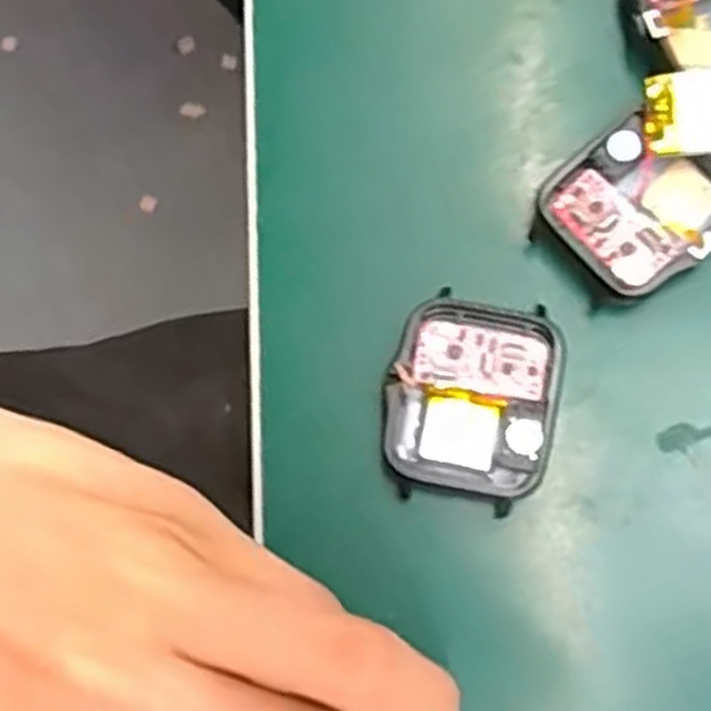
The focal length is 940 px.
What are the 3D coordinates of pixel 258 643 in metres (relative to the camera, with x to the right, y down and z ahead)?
(-0.016, 0.050, 0.164)

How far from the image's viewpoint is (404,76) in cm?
27.9

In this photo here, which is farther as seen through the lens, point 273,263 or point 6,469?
point 273,263

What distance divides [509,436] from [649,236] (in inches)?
2.28

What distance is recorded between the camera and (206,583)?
0.554 ft

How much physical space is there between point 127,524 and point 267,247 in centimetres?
14.1

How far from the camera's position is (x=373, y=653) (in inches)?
6.44

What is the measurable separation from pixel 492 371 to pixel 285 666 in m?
0.083

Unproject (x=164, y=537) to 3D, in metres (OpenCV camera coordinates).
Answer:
(-0.034, 0.033, 0.175)

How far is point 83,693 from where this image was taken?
15.2 centimetres

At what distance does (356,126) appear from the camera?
0.945ft

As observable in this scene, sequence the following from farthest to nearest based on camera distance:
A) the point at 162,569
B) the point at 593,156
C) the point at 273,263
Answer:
the point at 273,263 → the point at 593,156 → the point at 162,569

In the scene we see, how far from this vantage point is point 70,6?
1046 mm

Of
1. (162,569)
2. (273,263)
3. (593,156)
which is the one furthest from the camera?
(273,263)

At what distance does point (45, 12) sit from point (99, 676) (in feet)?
3.385

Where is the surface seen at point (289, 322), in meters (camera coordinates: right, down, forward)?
(-0.020, -0.011, 0.307)

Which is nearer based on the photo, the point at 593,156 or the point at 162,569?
the point at 162,569

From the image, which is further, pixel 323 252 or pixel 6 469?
pixel 323 252

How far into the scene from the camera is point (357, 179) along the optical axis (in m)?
0.294

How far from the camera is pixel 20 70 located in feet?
3.518

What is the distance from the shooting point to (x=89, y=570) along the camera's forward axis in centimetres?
16.5

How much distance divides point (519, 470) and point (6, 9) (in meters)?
1.017
